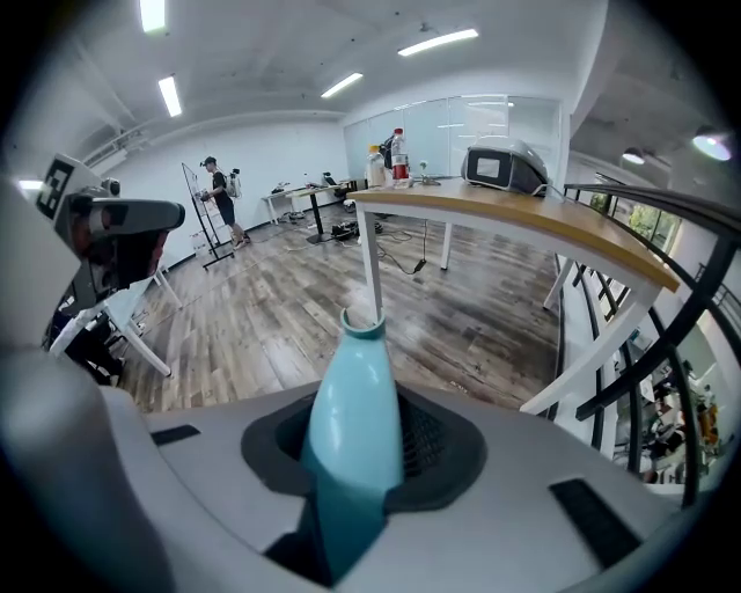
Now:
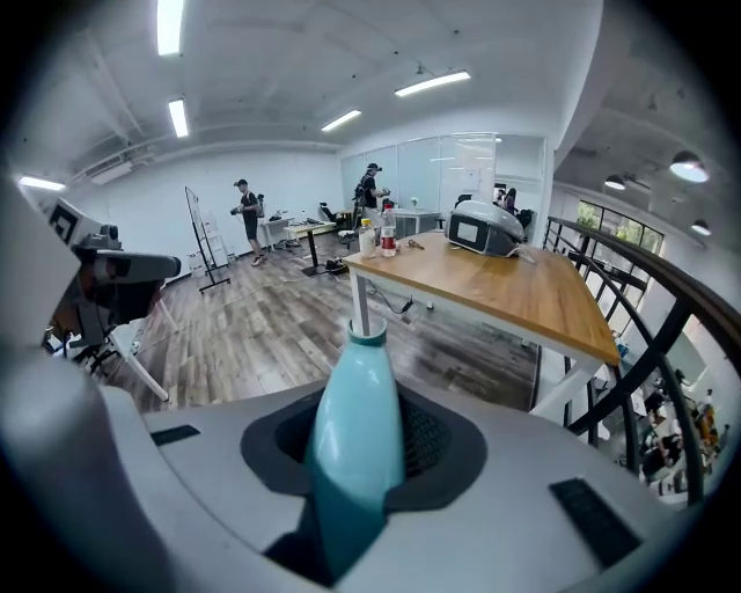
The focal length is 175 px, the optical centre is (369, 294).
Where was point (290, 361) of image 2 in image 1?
[294, 325]
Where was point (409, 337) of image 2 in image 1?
[422, 297]
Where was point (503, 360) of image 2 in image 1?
[524, 322]
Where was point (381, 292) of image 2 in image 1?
[390, 254]
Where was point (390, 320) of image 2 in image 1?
[402, 280]
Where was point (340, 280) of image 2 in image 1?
[347, 246]
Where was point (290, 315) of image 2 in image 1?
[294, 280]
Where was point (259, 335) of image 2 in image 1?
[263, 301]
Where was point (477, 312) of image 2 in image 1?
[517, 226]
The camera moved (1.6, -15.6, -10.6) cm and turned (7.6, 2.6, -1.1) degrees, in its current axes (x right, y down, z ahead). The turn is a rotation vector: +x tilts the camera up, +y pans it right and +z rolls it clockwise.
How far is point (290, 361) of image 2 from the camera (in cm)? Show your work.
Same point in image 1: (294, 325)
Lens distortion: too large to triangulate
Depth by eye ≈ 122.9 cm
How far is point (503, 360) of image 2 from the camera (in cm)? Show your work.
Same point in image 1: (524, 322)
Lens distortion: too large to triangulate
Depth by eye ≈ 109.2 cm
